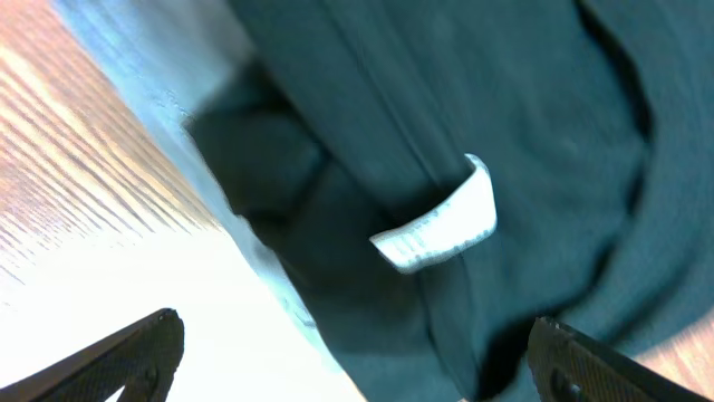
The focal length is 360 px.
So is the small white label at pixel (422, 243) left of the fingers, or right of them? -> Right.
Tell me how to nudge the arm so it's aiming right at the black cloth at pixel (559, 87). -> Right 6.2 centimetres, up 5.5 centimetres.
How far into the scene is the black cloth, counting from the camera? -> Approximately 10.9 centimetres.
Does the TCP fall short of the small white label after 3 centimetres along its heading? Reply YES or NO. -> NO.
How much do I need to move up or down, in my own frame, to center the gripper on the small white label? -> Up 1.8 centimetres.
